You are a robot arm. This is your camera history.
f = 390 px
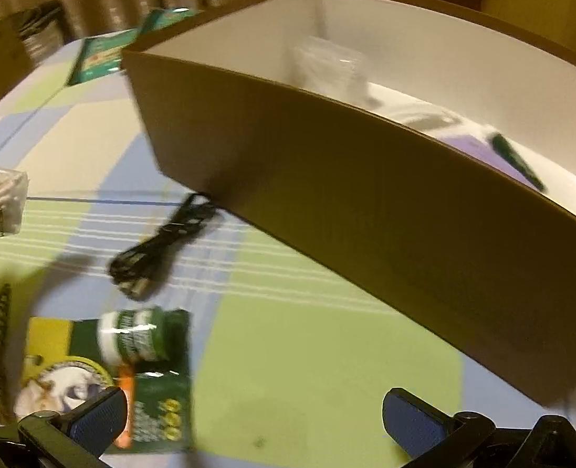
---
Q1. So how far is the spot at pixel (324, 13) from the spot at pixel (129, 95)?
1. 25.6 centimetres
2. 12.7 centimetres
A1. 1

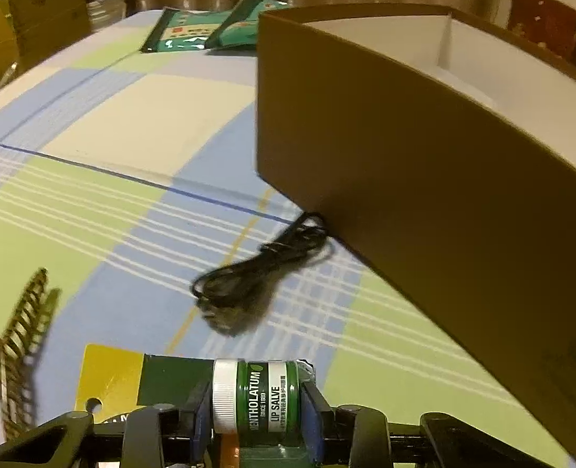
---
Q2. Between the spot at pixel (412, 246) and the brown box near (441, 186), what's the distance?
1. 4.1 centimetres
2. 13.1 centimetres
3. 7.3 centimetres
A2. 1

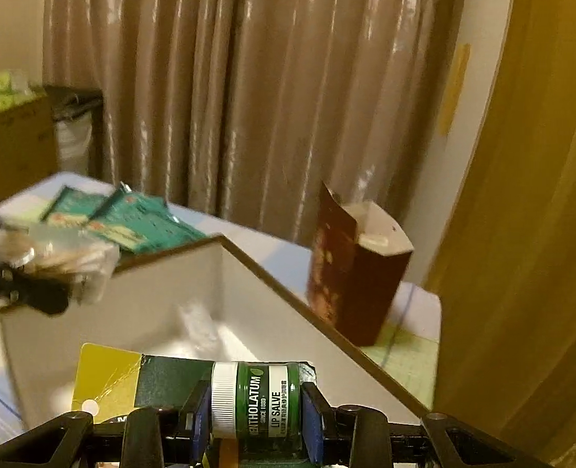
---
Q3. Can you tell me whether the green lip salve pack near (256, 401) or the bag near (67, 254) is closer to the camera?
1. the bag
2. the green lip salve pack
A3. 2

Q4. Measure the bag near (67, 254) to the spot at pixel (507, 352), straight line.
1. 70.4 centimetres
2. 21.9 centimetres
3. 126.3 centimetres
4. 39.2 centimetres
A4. 1

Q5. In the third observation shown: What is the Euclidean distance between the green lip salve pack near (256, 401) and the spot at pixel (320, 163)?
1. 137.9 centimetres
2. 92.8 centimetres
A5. 1

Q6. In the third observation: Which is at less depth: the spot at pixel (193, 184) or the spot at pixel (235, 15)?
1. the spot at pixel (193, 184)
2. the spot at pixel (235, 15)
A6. 2

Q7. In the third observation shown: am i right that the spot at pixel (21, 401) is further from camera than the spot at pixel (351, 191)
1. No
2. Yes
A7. 1

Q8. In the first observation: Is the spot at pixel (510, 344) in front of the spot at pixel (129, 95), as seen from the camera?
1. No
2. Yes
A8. 2

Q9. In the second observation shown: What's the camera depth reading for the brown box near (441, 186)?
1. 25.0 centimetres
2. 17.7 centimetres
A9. 2

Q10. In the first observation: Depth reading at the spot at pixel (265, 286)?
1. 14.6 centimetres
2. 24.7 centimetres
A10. 2

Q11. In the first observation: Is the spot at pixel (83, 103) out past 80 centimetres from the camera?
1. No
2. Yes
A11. 1

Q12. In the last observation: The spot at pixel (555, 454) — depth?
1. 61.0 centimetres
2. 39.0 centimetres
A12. 1

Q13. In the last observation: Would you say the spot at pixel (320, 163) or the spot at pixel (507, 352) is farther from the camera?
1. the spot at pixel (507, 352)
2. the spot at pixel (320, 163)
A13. 2

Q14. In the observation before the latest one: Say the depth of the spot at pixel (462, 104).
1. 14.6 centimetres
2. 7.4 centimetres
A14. 1

